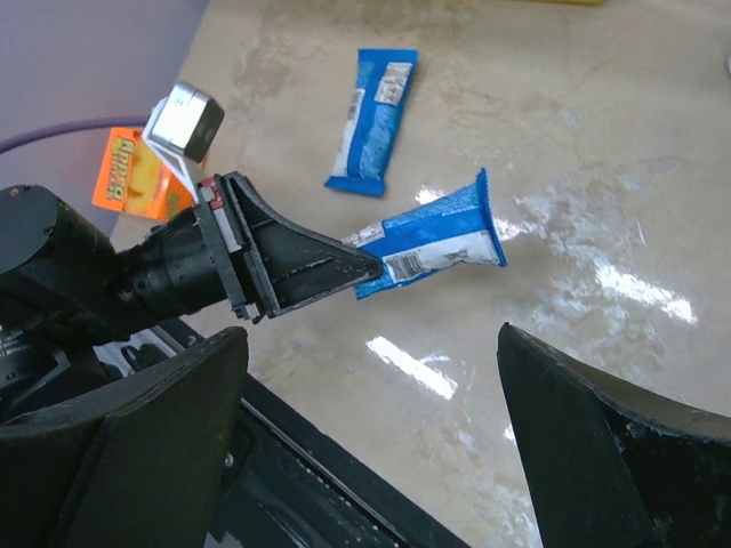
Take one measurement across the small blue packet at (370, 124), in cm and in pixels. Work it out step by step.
Actual span ≈ 13.8 cm
Edges: (353, 192), (389, 49)
Span in the image = √((389 − 353)² + (192 − 49)²) = 147 px
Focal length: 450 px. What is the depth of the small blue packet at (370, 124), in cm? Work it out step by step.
Depth = focal length × actual span ÷ span in the image = 450 × 13.8 ÷ 147 = 42.2 cm
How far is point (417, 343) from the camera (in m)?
0.397
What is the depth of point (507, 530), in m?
0.346
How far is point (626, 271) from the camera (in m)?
0.331
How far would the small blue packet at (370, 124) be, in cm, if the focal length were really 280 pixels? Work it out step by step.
Depth = focal length × actual span ÷ span in the image = 280 × 13.8 ÷ 147 = 26.3 cm
